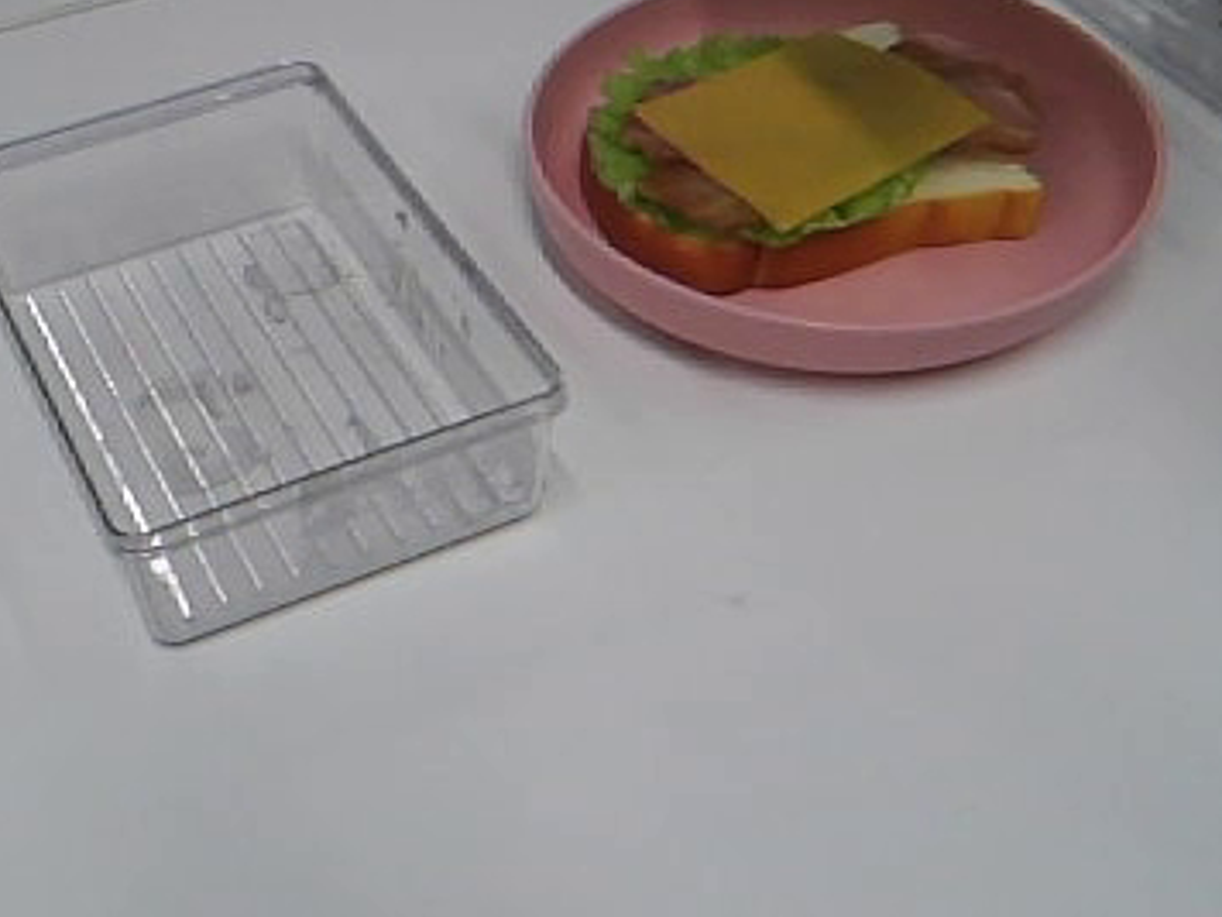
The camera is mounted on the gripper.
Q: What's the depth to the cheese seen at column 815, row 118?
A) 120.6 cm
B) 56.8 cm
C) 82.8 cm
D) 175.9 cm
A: B
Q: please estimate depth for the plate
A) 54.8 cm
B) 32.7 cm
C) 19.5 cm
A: A
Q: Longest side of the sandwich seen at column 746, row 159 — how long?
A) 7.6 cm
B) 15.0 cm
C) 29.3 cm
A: B
